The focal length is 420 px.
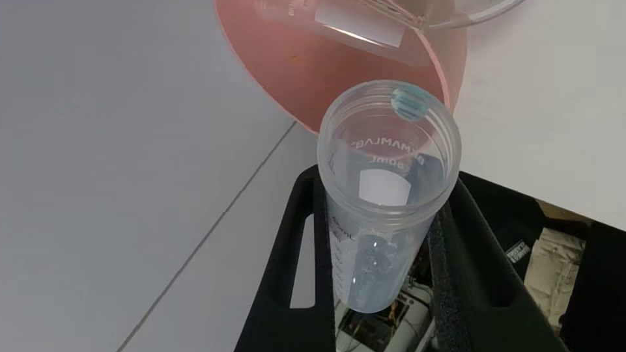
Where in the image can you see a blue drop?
(410, 101)

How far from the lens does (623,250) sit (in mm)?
755

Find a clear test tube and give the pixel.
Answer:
[385, 177]

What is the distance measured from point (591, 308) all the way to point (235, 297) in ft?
2.311

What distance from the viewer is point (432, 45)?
0.567ft

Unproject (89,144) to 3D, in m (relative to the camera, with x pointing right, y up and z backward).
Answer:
(-0.148, 0.020, -0.289)

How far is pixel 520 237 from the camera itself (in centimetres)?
89.9

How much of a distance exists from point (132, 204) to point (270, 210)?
17.8 cm

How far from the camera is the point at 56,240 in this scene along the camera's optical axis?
293mm

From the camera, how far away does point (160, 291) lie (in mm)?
386

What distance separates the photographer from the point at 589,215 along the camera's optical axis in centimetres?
31.8

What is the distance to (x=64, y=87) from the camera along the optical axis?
0.870 feet

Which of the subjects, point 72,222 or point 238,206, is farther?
point 238,206

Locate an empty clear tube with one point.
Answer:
(333, 21)

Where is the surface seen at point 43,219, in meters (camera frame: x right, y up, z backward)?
(-0.174, -0.028, -0.281)

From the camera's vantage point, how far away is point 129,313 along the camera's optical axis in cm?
36.5

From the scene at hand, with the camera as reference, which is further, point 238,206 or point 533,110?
point 238,206

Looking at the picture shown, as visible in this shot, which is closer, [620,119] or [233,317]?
[620,119]

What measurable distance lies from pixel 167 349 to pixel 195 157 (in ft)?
0.657

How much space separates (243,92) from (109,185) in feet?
0.459
